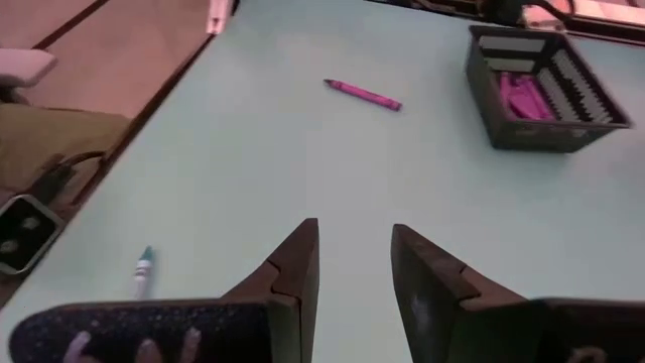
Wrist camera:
### After a 600 mm push forward along its pointing axis, is the end effector still shy of the pink crayon at (341, 86)? Answer yes or no.
no

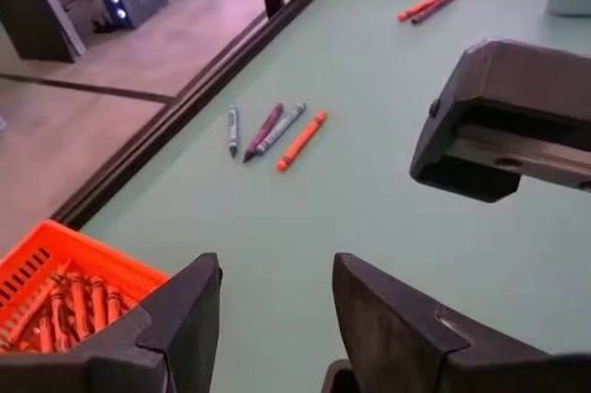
### After a 160 mm push forward along its pointing axis, is the end effector still shy of the orange crayon at (314, 125)? Answer yes or no.
yes

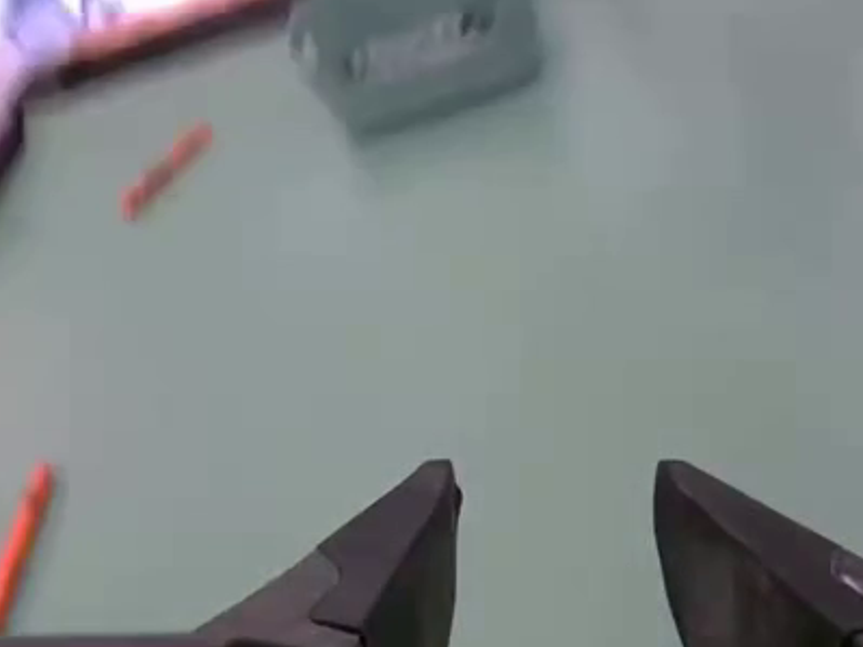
### After a 80 mm push forward along its pointing axis, is the end effector still shy of the orange crayon at (5, 576)? Answer yes or no.
yes

